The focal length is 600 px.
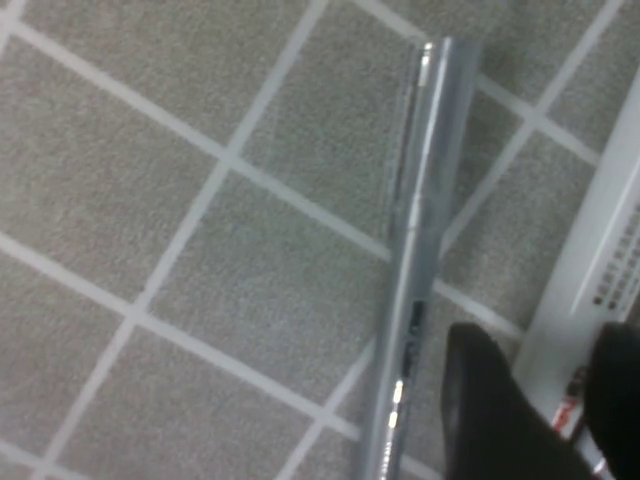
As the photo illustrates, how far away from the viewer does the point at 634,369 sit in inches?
4.00

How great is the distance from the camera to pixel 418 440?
0.143m

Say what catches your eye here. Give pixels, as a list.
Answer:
- thin clear-grey pen [420,230]
- white marker barrel [565,301]

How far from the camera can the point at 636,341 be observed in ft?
0.325

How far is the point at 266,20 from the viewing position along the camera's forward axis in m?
0.118
